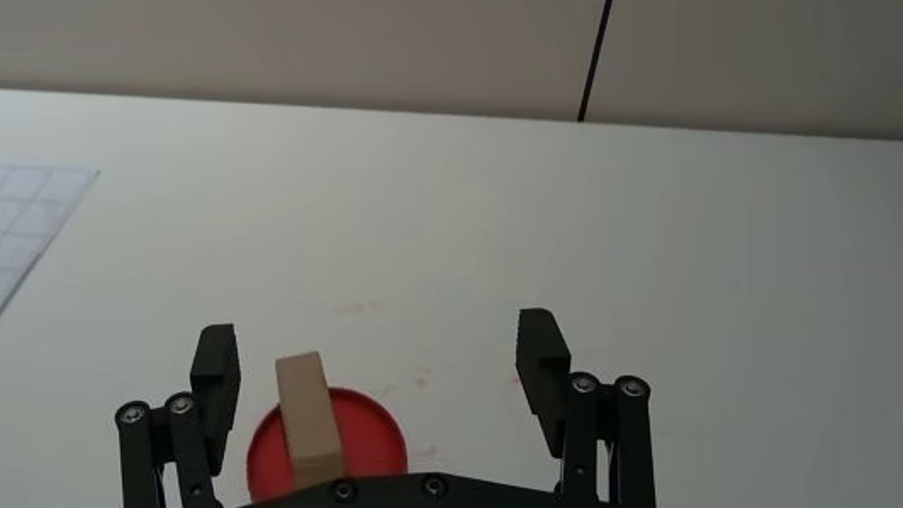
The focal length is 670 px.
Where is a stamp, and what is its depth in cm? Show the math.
Position in the image: (306, 403)
Endpoints: (284, 424), (336, 415)
Apparent size = sqrt((336 - 284)^2 + (424 - 415)^2) = 53 px
Physical size: about 1.9 cm
Depth = focal length * physical size / apparent size = 670 * 1.9 / 53 = 24.0 cm
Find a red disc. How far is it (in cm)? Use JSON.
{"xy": [365, 435], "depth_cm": 27.2}
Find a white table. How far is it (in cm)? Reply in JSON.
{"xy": [701, 269], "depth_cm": 36.7}
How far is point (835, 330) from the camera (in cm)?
33.8
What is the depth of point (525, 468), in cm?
27.3
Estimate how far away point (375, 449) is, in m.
0.268
